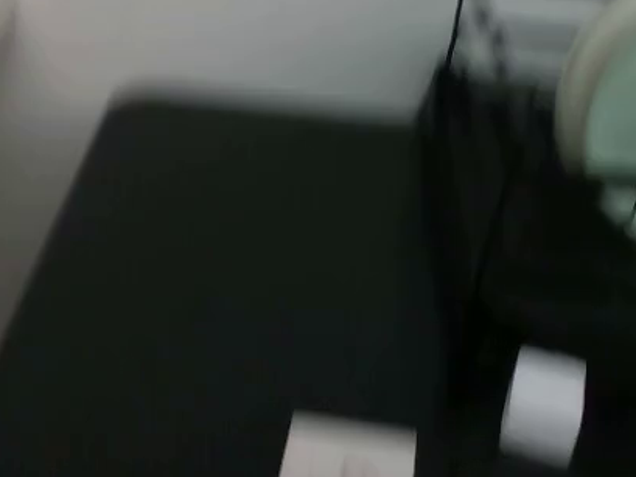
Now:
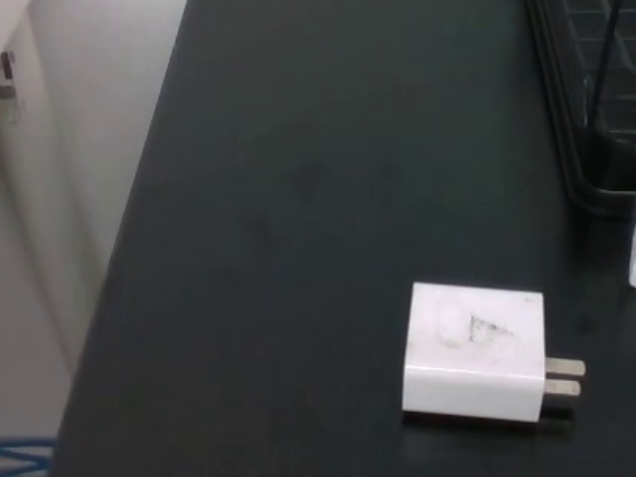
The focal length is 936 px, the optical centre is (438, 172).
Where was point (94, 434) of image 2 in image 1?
out of view
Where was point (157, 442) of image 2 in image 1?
out of view
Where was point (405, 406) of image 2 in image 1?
out of view
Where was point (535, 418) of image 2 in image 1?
out of view
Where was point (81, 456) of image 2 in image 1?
out of view
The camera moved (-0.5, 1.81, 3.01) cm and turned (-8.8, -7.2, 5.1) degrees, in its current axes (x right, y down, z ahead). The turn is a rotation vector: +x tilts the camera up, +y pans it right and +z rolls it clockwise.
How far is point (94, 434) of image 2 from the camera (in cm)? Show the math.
In image 1: out of view, so can't triangulate
Depth by eye: about 36.2 cm
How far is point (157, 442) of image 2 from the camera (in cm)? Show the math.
In image 1: out of view, so can't triangulate
Depth by eye: about 36.1 cm
